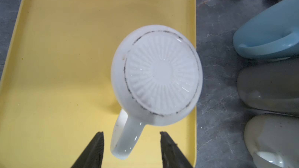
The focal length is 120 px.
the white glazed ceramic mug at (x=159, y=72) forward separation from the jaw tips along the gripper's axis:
3.7 cm
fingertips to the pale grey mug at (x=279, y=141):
20.3 cm right / 7.5 cm down / 4.5 cm forward
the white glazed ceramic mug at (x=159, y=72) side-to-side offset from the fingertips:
2.6 cm right
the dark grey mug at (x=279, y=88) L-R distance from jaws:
20.3 cm right
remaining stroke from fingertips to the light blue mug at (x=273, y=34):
11.2 cm
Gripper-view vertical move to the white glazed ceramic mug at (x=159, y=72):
Up
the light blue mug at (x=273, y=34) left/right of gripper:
Right
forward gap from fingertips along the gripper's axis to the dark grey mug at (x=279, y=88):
7.6 cm
